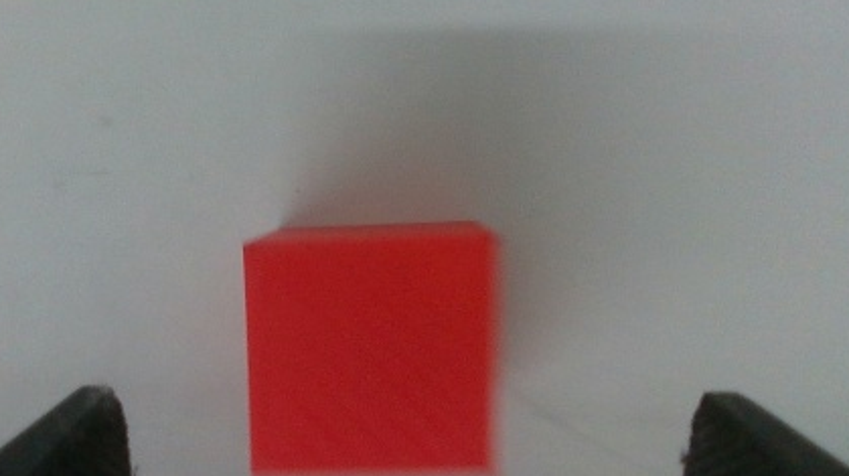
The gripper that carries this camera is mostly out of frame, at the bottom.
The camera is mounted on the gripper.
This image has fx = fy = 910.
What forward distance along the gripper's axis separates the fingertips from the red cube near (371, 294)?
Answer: About 6.3 centimeters.
